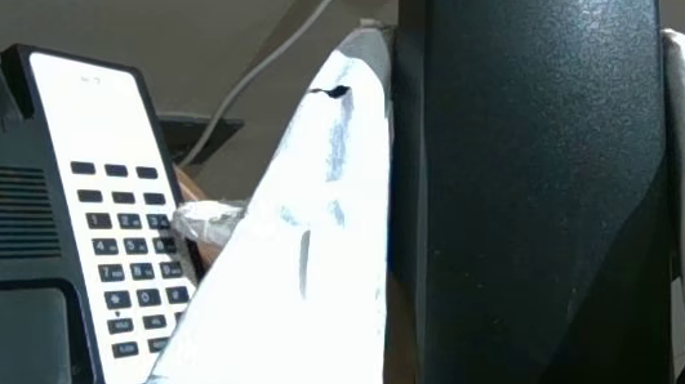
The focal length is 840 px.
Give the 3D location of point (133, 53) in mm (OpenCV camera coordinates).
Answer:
(-185, -127, 770)

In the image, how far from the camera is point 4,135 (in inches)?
18.40

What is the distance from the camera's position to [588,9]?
0.103 meters

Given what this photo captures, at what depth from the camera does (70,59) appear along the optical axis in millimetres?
518

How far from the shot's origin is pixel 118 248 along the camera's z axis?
1.593 feet

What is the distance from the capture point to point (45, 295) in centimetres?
45.3

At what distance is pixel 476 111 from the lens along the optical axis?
10.1 cm

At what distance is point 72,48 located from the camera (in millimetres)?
721

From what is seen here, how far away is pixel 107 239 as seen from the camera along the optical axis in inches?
19.05

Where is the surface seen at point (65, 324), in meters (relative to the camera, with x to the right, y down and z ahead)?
(-0.139, 0.066, 0.457)

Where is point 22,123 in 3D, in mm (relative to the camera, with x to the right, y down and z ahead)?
(-172, -39, 477)

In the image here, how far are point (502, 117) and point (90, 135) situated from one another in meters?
0.437

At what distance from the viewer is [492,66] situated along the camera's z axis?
10.2cm
